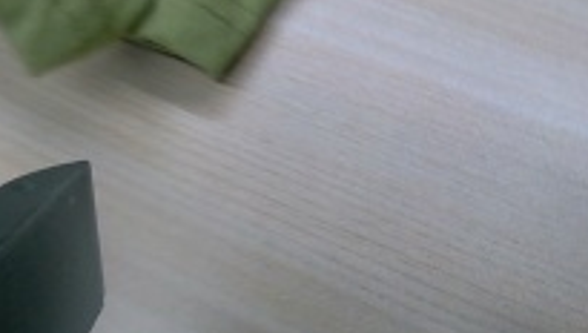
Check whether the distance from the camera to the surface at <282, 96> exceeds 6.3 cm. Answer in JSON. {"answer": true}
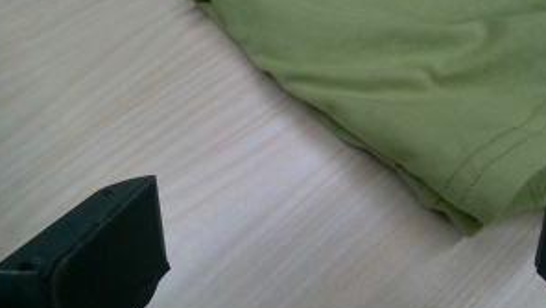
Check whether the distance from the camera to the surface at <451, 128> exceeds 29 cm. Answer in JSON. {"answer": false}
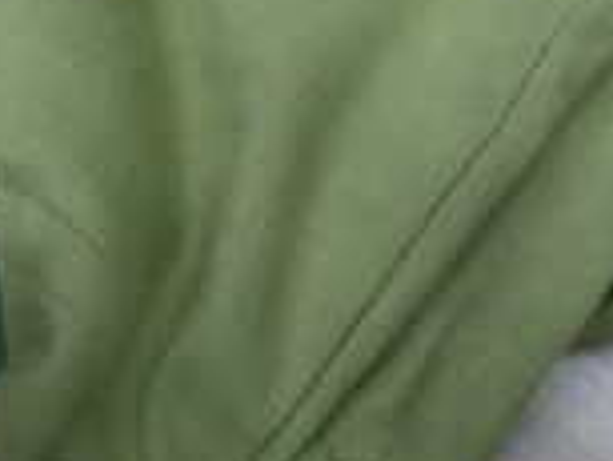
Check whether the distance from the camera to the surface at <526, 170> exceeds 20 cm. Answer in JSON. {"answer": false}
